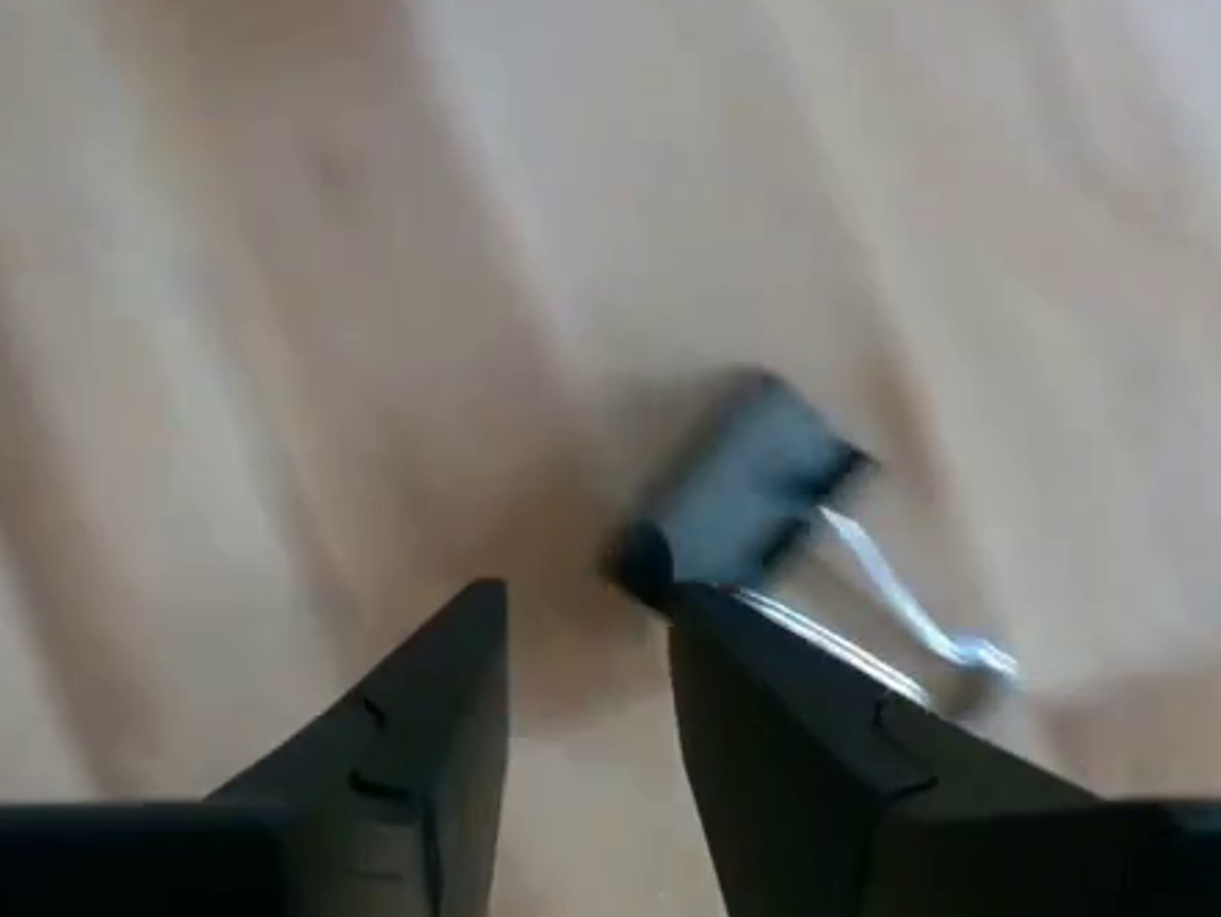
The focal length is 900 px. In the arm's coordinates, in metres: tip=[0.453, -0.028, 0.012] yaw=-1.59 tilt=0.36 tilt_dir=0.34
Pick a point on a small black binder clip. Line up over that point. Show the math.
Small black binder clip: at (744, 484)
Going straight down, the gripper lands at: (604, 589)
Gap right in the image ≈ 0.018 m
Gap up in the image ≈ 0.015 m
Image right, in the arm's axes = (cos(yaw), sin(yaw)) = (cos(-1.59), sin(-1.59)) = (-0.019, -1.000)
Image up, in the arm's axes = (-sin(yaw), cos(yaw)) = (1.000, -0.019)
Move = gap right × image right + gap up × image up = 0.018 × (-0.019, -1.000) + 0.015 × (1.000, -0.019) = (0.015, -0.018) m
Target = tip + move = (0.453, -0.028) + (0.015, -0.018) = (0.468, -0.046) m
Distance to move = √(0.015² + (-0.018)²) = 0.023 m
Lined up already (within 0.02 m)? 0.023 ≥ 0.02, so no
